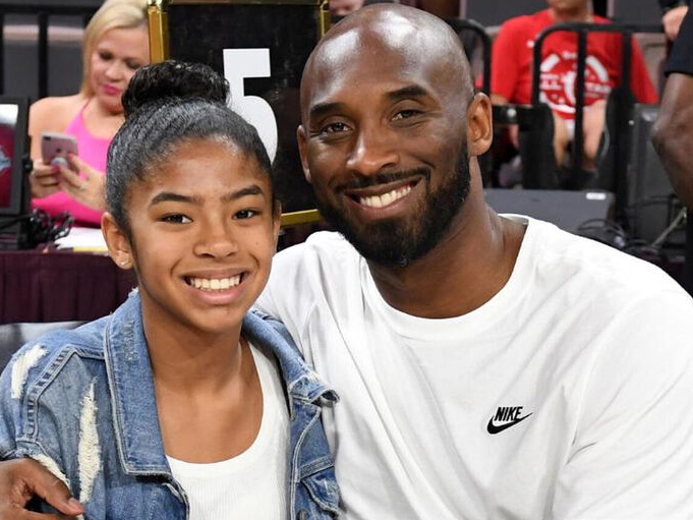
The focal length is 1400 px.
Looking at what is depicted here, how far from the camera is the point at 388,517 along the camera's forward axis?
2.43 m

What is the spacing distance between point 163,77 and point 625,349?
2.99 ft

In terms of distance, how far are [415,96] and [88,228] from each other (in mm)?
2925

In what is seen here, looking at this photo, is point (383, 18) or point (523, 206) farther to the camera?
point (523, 206)

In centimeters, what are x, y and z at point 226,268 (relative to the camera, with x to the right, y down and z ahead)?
(-20, 1, 227)

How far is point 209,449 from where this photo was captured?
2.35 metres

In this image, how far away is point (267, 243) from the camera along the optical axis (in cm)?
233

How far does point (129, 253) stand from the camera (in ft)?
7.69

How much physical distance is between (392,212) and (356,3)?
4.05 metres

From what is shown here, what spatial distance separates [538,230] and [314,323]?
447mm

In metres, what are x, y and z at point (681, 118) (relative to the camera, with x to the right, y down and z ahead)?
(0.83, -0.35, 3.48)

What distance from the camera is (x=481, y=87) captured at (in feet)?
20.3

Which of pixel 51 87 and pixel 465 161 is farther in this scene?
pixel 51 87

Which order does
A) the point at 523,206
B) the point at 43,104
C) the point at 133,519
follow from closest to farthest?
the point at 133,519 < the point at 523,206 < the point at 43,104

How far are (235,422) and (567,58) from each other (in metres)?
4.39

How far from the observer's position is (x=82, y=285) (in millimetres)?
4334

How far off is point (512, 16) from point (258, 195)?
604 centimetres

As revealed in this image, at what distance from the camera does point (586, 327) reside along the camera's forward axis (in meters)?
2.34

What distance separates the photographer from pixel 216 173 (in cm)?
228

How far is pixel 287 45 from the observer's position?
3.18 meters

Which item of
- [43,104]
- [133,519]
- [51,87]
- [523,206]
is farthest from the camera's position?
[51,87]

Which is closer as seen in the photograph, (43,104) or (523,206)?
(523,206)

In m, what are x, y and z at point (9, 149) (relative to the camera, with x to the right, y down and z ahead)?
(-1.15, -0.38, 4.74)
